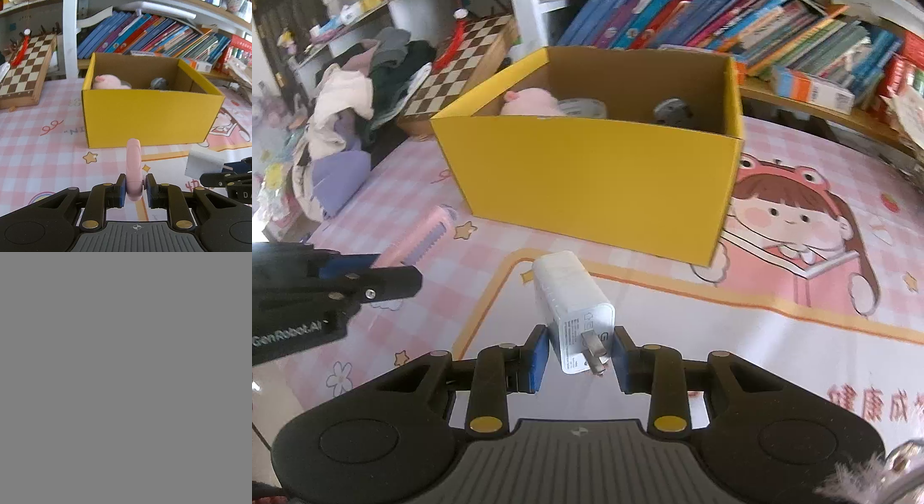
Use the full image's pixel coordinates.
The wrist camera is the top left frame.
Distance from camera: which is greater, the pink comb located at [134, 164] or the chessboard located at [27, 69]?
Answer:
chessboard
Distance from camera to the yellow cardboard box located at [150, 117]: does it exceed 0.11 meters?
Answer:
Yes.
